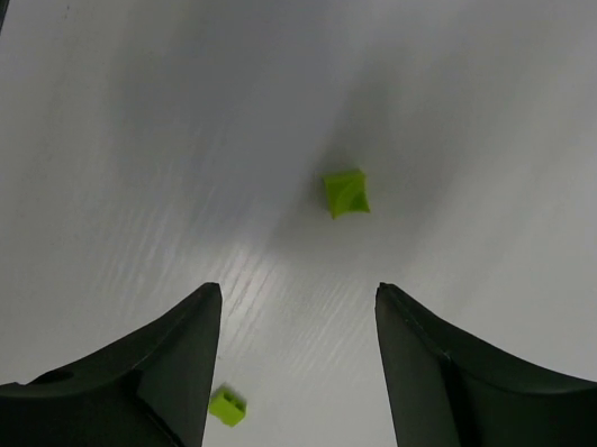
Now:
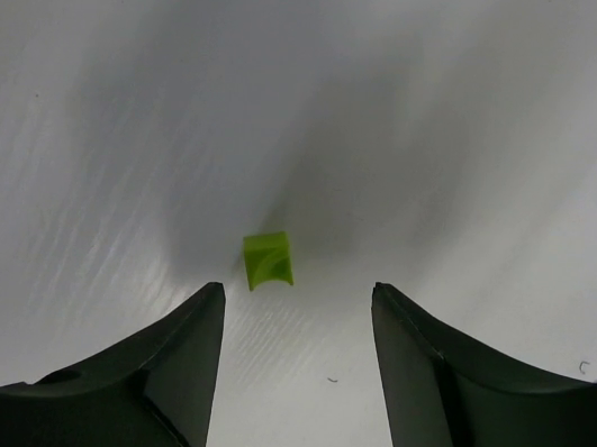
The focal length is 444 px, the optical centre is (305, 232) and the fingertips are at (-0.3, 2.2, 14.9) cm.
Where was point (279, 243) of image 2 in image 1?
[354, 176]
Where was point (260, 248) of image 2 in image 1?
[338, 181]
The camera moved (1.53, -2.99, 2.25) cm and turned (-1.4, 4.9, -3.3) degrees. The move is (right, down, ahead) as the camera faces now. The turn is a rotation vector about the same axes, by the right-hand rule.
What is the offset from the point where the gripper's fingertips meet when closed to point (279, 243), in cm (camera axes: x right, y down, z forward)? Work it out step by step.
Match in image 1: (354, 176)
Lens distortion: small
Corrected for the turn = (354, 176) rotated by (1.4, -4.9, 3.3) degrees = (319, 167)
Parallax in y = 167 - 243 = -76 px
Pixels from centre = 167 - 232 = -65 px
Depth = (focal length * move down - pixels from centre * move ahead) / parallax = (444 * (-2.99) - (-65) * 2.25) / (-76) = (-1327.56 - (-146.25)) / (-76) = -1181.31 / (-76) = 15.5 cm
Right of the camera = (x - centre x) * depth / focal length = (279 - 305) * 15.5 / 444 = -0.9 cm
Down from the camera = (y - centre y) * depth / focal length = (243 - 232) * 15.5 / 444 = 0.4 cm
Offset = (right, down, depth) - fingertips = (-0.9, 0.4, 15.5) - (-0.3, 2.2, 14.9) = (-0.6, -1.8, 0.6) cm
Between the fingers? no
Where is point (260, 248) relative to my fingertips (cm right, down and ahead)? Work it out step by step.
Match in image 1: (338, 181)
Lens distortion: small
Corrected for the turn = (338, 181) rotated by (1.4, -4.9, 3.3) degrees = (303, 171)
Parallax in y = 171 - 248 = -77 px
Pixels from centre = 171 - 232 = -61 px
Depth = (focal length * move down - pixels from centre * move ahead) / parallax = (444 * (-2.99) - (-61) * 2.25) / (-77) = (-1327.56 - (-137.25)) / (-77) = -1190.31 / (-77) = 15.5 cm
Right of the camera = (x - centre x) * depth / focal length = (260 - 305) * 15.5 / 444 = -1.6 cm
Down from the camera = (y - centre y) * depth / focal length = (248 - 232) * 15.5 / 444 = 0.6 cm
Offset = (right, down, depth) - fingertips = (-1.6, 0.6, 15.5) - (-0.3, 2.2, 14.9) = (-1.3, -1.6, 0.6) cm
Between the fingers? no
